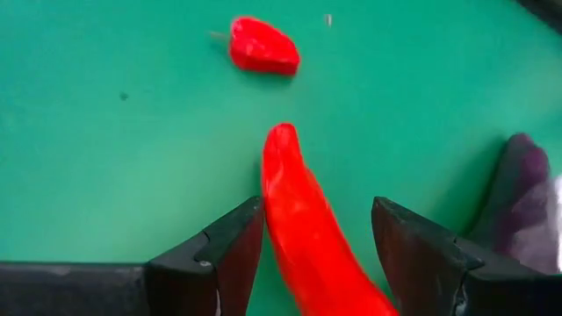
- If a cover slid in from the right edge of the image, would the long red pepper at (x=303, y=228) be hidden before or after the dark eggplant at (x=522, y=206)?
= after
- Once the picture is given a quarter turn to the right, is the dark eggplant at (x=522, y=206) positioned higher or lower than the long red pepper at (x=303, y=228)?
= lower
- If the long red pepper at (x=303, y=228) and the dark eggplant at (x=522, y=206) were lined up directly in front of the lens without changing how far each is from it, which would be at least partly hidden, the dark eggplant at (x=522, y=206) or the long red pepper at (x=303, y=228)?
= the dark eggplant
